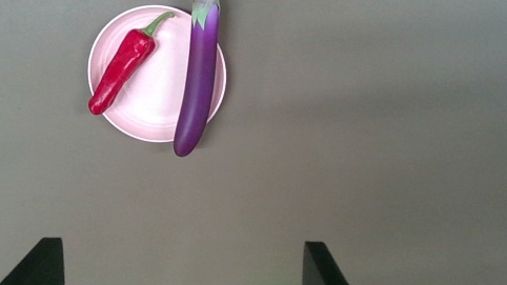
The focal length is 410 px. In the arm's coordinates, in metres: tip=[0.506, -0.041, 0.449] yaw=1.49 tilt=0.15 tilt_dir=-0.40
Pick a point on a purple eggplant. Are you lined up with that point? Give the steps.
Purple eggplant: at (197, 80)
Going straight down, the gripper lands at: (215, 87)
Offset right in the image: about -0.022 m
Offset up in the image: about 0.017 m
Image right, in the arm's axes = (cos(yaw), sin(yaw)) = (cos(1.49), sin(1.49)) = (0.081, 0.997)
Image up, in the arm's axes = (-sin(yaw), cos(yaw)) = (-0.997, 0.081)
Move = offset right * image right + offset up * image up = -0.022 * (0.081, 0.997) + 0.017 * (-0.997, 0.081) = (-0.019, -0.021) m
New position = tip + move = (0.506, -0.041) + (-0.019, -0.021) = (0.487, -0.062) m
Distance to move = sqrt((-0.019)^2 + (-0.021)^2) = 0.028 m
Lined up (within 0.02 m)? 0.028 >= 0.02, so no
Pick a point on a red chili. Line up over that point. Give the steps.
Red chili: at (123, 67)
Going straight down, the gripper lands at: (215, 87)
Offset right in the image: about -0.128 m
Offset up in the image: about 0.032 m
Image right, in the arm's axes = (cos(yaw), sin(yaw)) = (cos(1.49), sin(1.49)) = (0.081, 0.997)
Image up, in the arm's axes = (-sin(yaw), cos(yaw)) = (-0.997, 0.081)
Move = offset right * image right + offset up * image up = -0.128 * (0.081, 0.997) + 0.032 * (-0.997, 0.081) = (-0.042, -0.125) m
New position = tip + move = (0.506, -0.041) + (-0.042, -0.125) = (0.464, -0.166) m
Distance to move = sqrt((-0.042)^2 + (-0.125)^2) = 0.132 m
Already lined up (within 0.02 m)? 0.132 >= 0.02, so no
